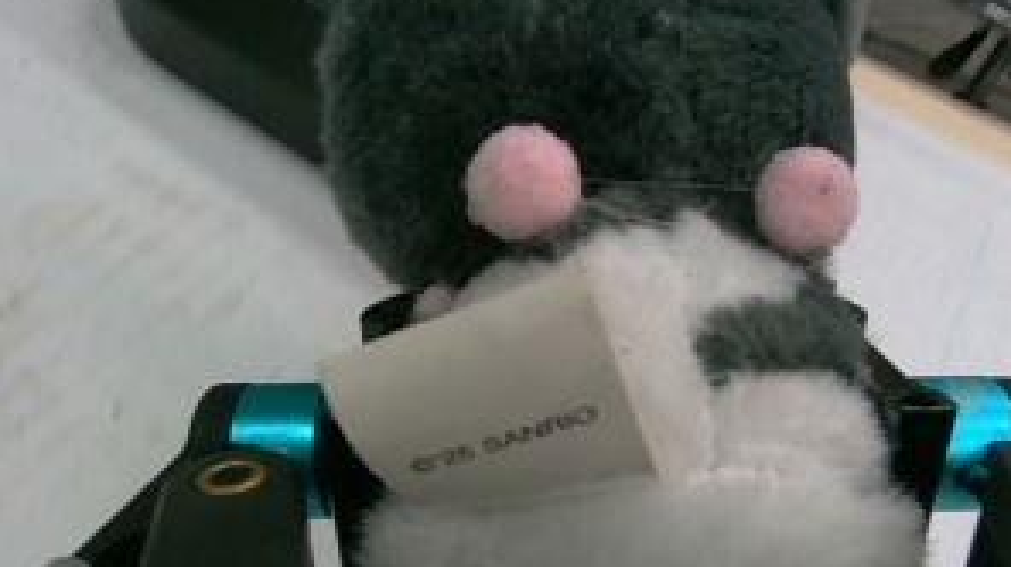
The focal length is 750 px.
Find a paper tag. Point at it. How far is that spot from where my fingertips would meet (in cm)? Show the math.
Where the fingertips would meet: pixel (604, 428), depth ≈ 11.2 cm
Paper tag: pixel (479, 401), depth ≈ 7.4 cm
Ahead = object depth - fingertip depth = 7.4 - 11.2 = -3.8 cm
Right of the fingertips ≈ -1.5 cm
Down from the fingertips ≈ -0.5 cm
Total distance = √(ahead² + right² + down²) = √((-3.8)² + (-1.5)² + (-0.5)²) = 4.1 cm
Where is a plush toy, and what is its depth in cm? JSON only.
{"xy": [592, 121], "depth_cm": 8.5}
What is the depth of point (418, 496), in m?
0.081
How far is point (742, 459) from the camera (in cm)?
7.7
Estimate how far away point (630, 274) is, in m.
0.079
